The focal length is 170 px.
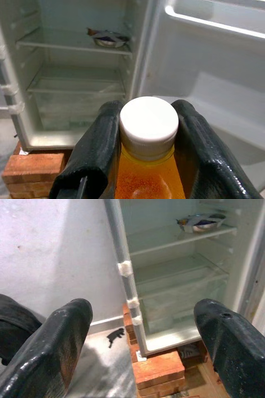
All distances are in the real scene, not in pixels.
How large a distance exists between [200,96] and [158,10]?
0.23 meters

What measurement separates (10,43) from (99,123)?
569 millimetres

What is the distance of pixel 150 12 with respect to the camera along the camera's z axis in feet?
1.45

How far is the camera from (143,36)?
0.49m

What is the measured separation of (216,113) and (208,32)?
0.20 meters

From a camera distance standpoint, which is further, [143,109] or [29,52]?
[29,52]

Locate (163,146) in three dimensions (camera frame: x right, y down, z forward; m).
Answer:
(0.014, 0.022, 0.073)

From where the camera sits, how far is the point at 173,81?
1.463 feet

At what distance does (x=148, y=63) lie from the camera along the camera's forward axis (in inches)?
15.66

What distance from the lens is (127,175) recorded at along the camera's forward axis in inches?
3.38

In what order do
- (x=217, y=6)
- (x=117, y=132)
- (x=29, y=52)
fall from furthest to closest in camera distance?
(x=29, y=52) → (x=217, y=6) → (x=117, y=132)

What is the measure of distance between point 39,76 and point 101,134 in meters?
0.77

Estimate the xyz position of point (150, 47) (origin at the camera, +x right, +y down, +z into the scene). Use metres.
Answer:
(0.043, -0.114, 0.381)

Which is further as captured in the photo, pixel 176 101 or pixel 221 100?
pixel 221 100

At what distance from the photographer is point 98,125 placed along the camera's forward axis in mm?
69

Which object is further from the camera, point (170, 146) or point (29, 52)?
point (29, 52)

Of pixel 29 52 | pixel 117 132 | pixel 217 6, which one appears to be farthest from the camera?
pixel 29 52

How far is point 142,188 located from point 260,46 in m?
0.36

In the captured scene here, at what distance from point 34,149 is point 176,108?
779 mm

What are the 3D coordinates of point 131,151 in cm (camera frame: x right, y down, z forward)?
(-0.1, 2.5, 7.7)

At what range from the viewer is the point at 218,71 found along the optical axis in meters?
0.39

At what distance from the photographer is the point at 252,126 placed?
38.6 cm

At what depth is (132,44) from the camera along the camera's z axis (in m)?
0.60
